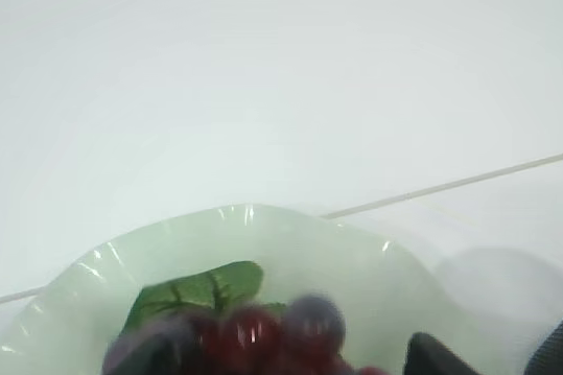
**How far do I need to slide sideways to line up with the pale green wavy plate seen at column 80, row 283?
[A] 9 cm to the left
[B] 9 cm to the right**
[A]

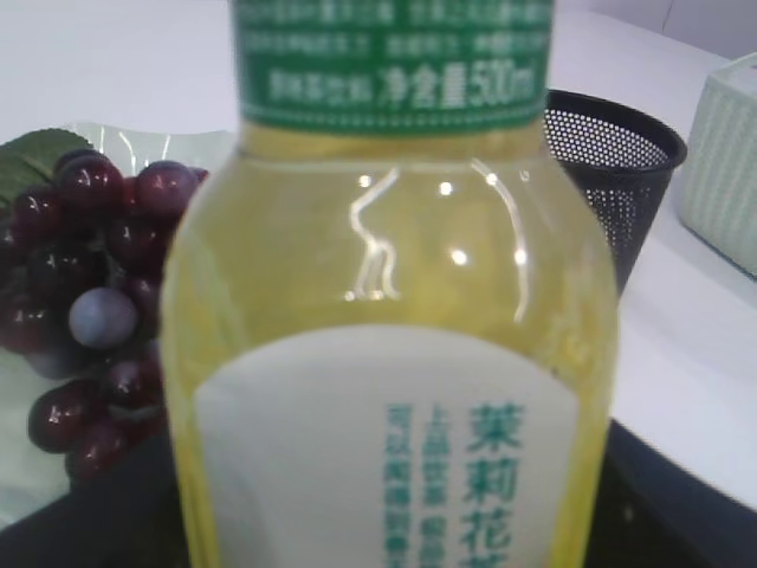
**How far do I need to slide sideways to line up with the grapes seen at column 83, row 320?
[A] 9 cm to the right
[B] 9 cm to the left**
[B]

